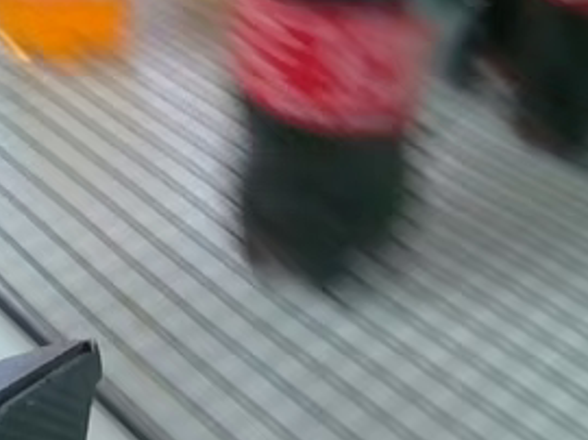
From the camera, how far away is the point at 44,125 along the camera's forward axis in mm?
366

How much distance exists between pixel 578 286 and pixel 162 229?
5.84 inches

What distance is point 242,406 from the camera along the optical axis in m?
0.249

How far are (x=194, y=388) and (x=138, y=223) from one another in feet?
0.273

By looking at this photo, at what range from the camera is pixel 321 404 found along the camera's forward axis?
25.1 centimetres

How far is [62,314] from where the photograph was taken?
0.906ft

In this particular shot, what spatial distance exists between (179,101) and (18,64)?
8.0cm

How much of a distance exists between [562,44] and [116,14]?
0.208 meters

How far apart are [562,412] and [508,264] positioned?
2.66 inches

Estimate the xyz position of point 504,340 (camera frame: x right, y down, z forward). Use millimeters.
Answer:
(68, 39, 275)

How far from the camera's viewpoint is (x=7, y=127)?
1.195 feet

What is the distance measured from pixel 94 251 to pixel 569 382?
165 millimetres

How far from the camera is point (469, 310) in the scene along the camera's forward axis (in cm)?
28.5

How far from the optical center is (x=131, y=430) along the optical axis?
24.1cm

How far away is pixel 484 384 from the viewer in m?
0.260

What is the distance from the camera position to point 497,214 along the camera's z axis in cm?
32.7

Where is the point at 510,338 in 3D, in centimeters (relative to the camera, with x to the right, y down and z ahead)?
(7.1, 3.9, 27.6)

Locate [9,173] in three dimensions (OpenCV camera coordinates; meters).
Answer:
(-0.109, -0.017, 0.338)
